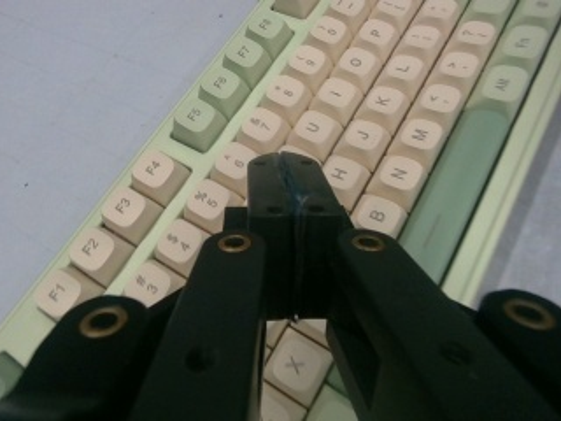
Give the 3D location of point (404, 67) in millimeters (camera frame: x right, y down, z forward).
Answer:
(51, -59, 161)

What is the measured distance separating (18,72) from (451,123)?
271mm

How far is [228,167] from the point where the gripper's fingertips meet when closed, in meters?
0.044

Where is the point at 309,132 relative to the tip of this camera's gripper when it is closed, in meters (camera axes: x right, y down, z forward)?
(0.012, -0.026, 0.044)

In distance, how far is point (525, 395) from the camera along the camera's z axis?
4.8cm

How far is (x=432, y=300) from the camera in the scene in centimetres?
6.4

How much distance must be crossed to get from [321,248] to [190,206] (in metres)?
0.070

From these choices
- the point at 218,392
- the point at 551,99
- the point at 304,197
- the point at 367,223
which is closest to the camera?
the point at 218,392

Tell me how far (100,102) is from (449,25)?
0.191 m

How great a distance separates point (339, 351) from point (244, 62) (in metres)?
0.130

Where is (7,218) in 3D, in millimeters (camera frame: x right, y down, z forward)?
(-147, 4, 196)

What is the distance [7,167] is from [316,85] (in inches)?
7.20

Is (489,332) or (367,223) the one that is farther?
(367,223)

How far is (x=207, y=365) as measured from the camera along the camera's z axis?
0.171 feet

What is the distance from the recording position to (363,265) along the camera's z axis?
2.84 inches

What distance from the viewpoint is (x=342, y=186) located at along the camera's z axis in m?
0.141

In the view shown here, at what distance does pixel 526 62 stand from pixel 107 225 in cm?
17.7

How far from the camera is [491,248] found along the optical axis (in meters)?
0.135

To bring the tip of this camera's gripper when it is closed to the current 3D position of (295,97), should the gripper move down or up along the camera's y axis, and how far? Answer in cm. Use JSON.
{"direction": "up", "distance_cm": 4.2}

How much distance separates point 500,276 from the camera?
0.486 feet

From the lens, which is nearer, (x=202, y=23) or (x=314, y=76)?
(x=314, y=76)

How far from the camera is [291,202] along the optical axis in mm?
88

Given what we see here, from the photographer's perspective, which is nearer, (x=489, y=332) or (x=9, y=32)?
(x=489, y=332)

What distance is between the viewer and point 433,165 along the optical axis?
14.8cm

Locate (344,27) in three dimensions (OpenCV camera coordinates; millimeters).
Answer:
(28, -82, 171)

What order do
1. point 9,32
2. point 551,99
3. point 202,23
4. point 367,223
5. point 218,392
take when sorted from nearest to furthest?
point 218,392 → point 367,223 → point 551,99 → point 202,23 → point 9,32

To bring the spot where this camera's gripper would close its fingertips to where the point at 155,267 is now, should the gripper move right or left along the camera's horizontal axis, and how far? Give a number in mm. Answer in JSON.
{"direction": "left", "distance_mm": 43}
